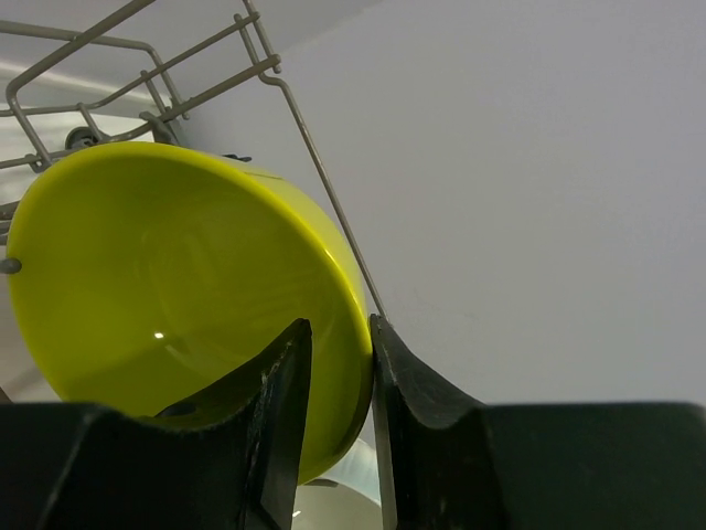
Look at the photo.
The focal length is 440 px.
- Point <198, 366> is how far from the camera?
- 19.2 centimeters
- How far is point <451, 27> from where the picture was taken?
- 40.3 centimeters
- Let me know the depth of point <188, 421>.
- 6.5 centimeters
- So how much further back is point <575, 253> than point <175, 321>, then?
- 23.2 centimeters
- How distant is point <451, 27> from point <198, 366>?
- 37.6 centimeters
